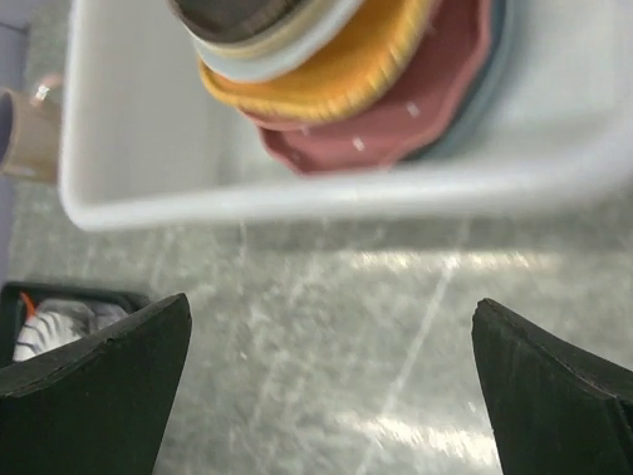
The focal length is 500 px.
the plastic bin @ (373, 189)/the plates @ (348, 63) closer to camera	the plastic bin
nearer to lens (the surface at (411, 77) / the surface at (224, 381))	the surface at (411, 77)
depth at the surface at (217, 221)	27.3 cm
the surface at (451, 373) or the surface at (82, 274) in front	the surface at (451, 373)
lens-to-surface at (471, 246) distance	30.3 cm
range to the surface at (595, 68)	26.5 cm
